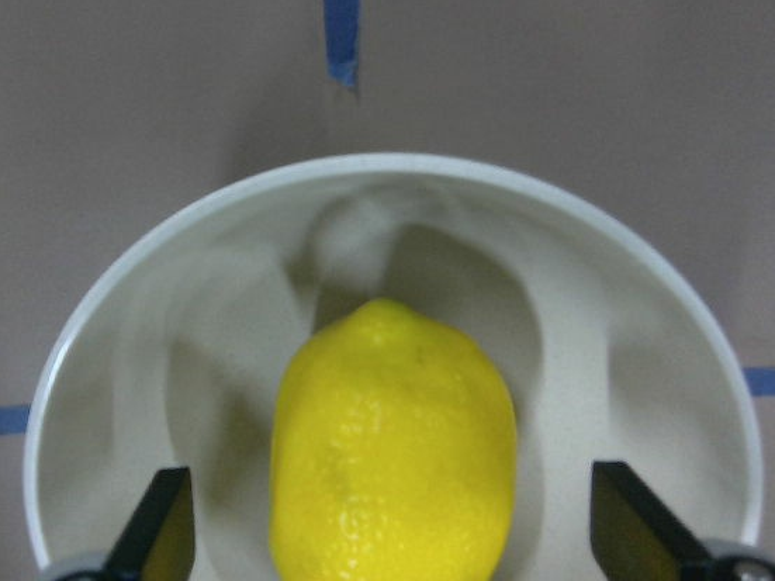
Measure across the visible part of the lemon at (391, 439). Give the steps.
True size ≈ 6.2 cm
Opposite edges: (272, 439), (515, 439)
Apparent size = 515 - 272 = 243 px
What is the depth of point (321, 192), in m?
0.19
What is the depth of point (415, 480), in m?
0.14
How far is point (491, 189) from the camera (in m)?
0.14
